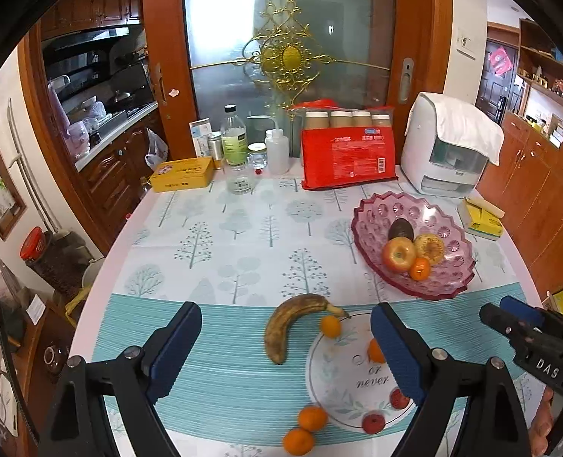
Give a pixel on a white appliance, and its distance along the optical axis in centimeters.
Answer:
(449,153), 48.9 centimeters

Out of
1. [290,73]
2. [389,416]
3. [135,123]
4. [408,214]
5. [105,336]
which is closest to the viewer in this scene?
[389,416]

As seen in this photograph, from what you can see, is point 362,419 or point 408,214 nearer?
point 362,419

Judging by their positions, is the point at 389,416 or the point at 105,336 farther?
the point at 105,336

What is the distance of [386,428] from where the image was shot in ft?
0.696

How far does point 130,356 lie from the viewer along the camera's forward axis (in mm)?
62

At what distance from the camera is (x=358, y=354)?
305 mm

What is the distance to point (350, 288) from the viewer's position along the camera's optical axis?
391 millimetres

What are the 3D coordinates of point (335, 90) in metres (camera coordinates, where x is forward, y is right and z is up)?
(0.600, 0.162, 0.422)

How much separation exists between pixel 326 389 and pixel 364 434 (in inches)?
3.79

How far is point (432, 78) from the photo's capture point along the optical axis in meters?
0.485

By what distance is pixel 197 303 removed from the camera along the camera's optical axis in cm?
37.4

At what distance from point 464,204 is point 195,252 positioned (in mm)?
708

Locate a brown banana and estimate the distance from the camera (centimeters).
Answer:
[277, 328], 31.4 centimeters

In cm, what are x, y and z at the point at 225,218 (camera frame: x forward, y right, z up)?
(52.5, -12.9, 2.3)

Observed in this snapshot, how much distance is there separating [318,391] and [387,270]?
0.244 m

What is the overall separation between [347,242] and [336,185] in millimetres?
180

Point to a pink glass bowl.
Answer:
(375, 221)

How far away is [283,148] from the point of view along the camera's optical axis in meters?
0.607

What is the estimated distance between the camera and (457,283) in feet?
1.048

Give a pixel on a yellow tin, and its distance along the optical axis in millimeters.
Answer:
[181,174], 596 millimeters
